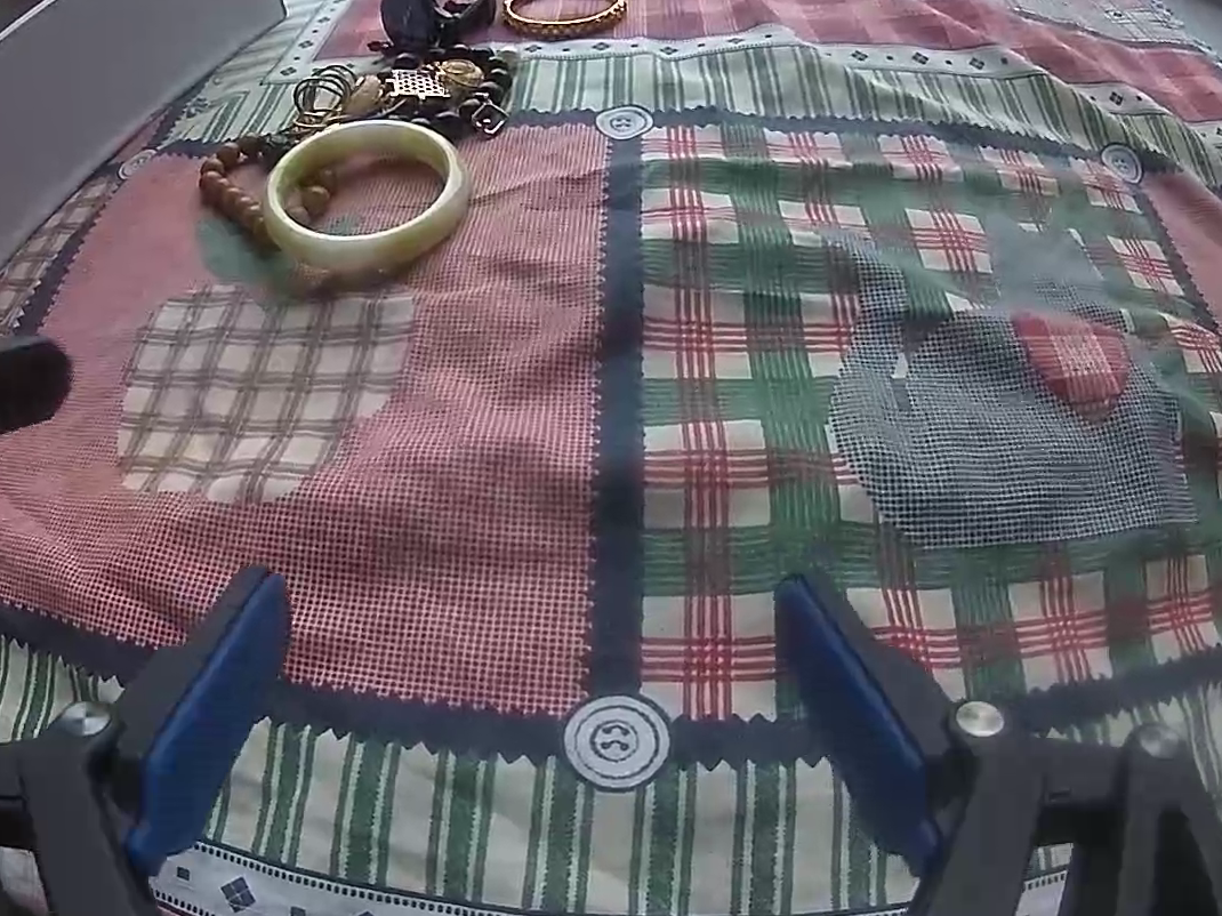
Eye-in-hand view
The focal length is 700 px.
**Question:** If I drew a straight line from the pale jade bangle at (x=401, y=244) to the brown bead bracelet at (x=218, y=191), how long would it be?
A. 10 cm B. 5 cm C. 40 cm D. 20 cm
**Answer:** A

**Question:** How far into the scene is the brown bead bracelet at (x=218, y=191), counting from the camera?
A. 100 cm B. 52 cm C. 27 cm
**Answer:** C

